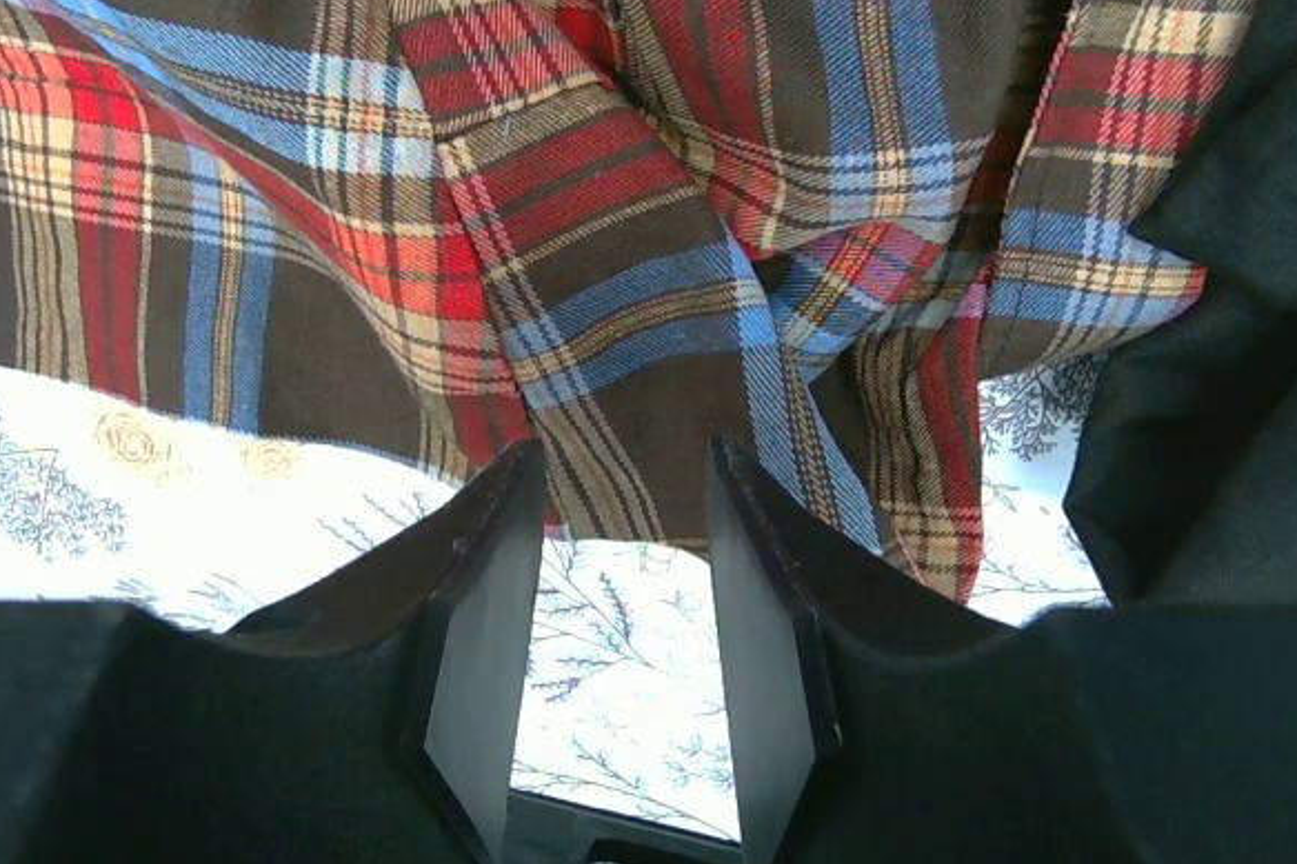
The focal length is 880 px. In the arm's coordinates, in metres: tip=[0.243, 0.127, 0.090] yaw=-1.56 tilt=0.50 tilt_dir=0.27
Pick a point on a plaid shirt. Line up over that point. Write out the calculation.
Plaid shirt: pixel (416, 132)
Going straight down, the gripper lands at: (650, 373)
Gap right in the image ~ -0.042 m
Gap up in the image ~ 0.050 m
Image right, in the arm's axes = (cos(yaw), sin(yaw)) = (cos(-1.56), sin(-1.56)) = (0.011, -1.000)
Image up, in the arm's axes = (-sin(yaw), cos(yaw)) = (1.000, 0.011)
Move = gap right * image right + gap up * image up = -0.042 * (0.011, -1.000) + 0.050 * (1.000, 0.011) = (0.050, 0.043) m
Target = tip + move = (0.243, 0.127) + (0.050, 0.043) = (0.293, 0.170) m
Distance to move = sqrt(0.050**2 + 0.043**2) = 0.066 m
Lined up to begin with (within 0.02 m)? 0.066 >= 0.02, so no
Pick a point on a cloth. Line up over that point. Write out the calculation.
Cloth: pixel (1204, 491)
Going straight down, the gripper lands at: (650, 373)
Gap right in the image ~ 0.109 m
Gap up in the image ~ -0.015 m
Image right, in the arm's axes = (cos(yaw), sin(yaw)) = (cos(-1.56), sin(-1.56)) = (0.011, -1.000)
Image up, in the arm's axes = (-sin(yaw), cos(yaw)) = (1.000, 0.011)
Move = gap right * image right + gap up * image up = 0.109 * (0.011, -1.000) + (-0.015) * (1.000, 0.011) = (-0.014, -0.109) m
Target = tip + move = (0.243, 0.127) + (-0.014, -0.109) = (0.229, 0.018) m
Distance to move = sqrt((-0.014)**2 + (-0.109)**2) = 0.110 m
Lined up to begin with (within 0.02 m)? 0.110 >= 0.02, so no
